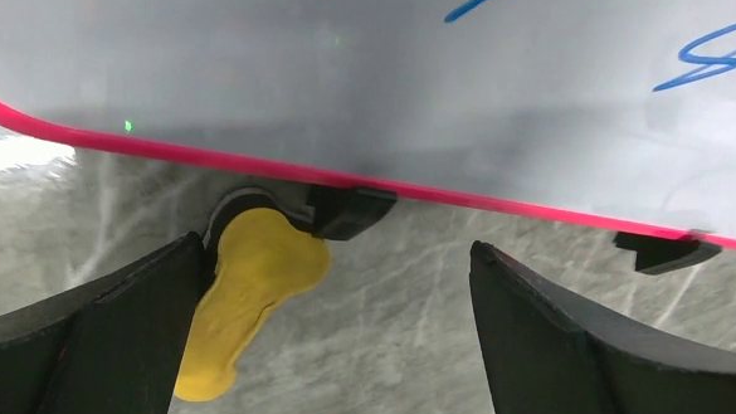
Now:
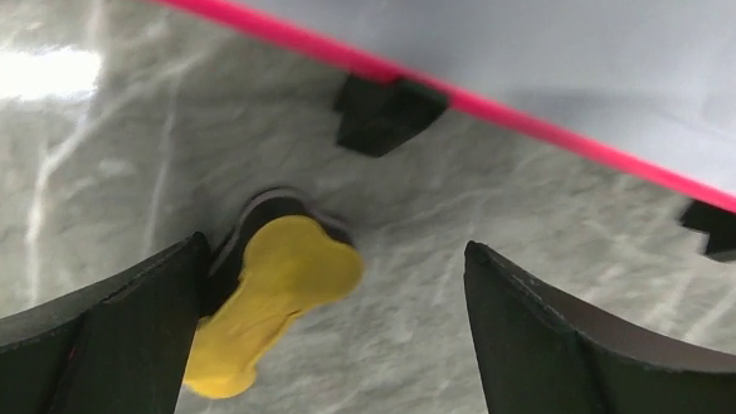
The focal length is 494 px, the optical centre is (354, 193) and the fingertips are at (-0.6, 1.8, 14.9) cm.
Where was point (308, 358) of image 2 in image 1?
[313, 410]
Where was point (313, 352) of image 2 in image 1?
[317, 405]
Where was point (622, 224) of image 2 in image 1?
[567, 253]
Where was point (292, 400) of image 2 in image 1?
out of view
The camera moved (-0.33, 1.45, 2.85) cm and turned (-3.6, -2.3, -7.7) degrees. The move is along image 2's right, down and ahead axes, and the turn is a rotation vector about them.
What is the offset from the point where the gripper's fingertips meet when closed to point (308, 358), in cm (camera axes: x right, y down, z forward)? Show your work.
Match in image 1: (313, 410)
Lens distortion: small
Corrected for the turn = (313, 410) rotated by (3.6, 2.3, 7.7) degrees = (308, 367)
Shift in y = 367 - 358 = 9 px, too small to triangulate
Depth ≈ 19.1 cm
Right of the camera = (x - centre x) × depth / focal length = (308 - 354) × 19.1 / 494 = -1.8 cm
Down from the camera = (y - centre y) × depth / focal length = (358 - 193) × 19.1 / 494 = 6.4 cm
Offset = (right, down, depth) - fingertips = (-1.8, 6.4, 19.1) - (-0.6, 1.8, 14.9) = (-1.2, 4.6, 4.2) cm
Between the fingers? no
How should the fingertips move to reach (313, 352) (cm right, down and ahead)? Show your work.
Match in image 1: (317, 405)
Lens distortion: small, but the parallax is too slight for a reliable depth
Depth ≈ 19.0 cm
Right of the camera = (x - centre x) × depth / focal length = (313 - 354) × 19.0 / 494 = -1.6 cm
Down from the camera = (y - centre y) × depth / focal length = (352 - 193) × 19.0 / 494 = 6.1 cm
Offset = (right, down, depth) - fingertips = (-1.6, 6.1, 19.0) - (-0.6, 1.8, 14.9) = (-1.0, 4.3, 4.1) cm
Between the fingers? no
